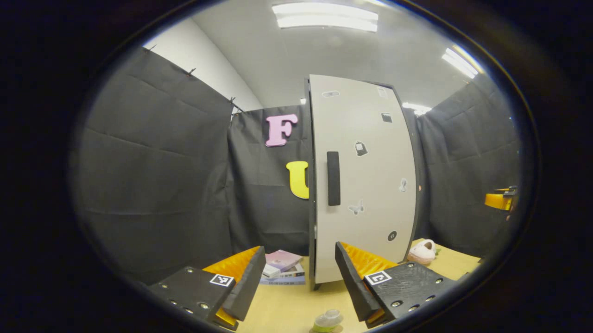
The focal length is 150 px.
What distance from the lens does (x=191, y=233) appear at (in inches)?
25.46

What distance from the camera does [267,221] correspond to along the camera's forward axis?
3.334 ft

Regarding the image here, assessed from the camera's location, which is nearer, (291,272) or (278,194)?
(291,272)

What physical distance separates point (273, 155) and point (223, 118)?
631 mm

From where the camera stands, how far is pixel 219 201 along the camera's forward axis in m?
0.98

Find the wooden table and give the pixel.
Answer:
(287, 305)

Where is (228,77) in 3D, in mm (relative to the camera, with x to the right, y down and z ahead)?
(-1051, -1540, 1667)

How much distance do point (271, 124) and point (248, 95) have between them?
1.59 m

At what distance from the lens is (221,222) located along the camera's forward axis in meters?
0.93

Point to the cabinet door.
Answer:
(366, 180)

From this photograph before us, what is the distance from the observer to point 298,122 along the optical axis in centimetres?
128.3

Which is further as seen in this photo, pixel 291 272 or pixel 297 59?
pixel 297 59

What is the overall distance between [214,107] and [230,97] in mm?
422

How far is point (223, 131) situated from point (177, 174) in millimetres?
651

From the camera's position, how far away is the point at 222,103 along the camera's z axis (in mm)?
1153

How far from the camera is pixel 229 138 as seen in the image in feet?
4.04

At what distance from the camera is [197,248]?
642 mm

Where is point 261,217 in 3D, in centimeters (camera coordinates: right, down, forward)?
(-27.0, 42.7, 102.9)

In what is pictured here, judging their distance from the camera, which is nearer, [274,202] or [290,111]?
[274,202]
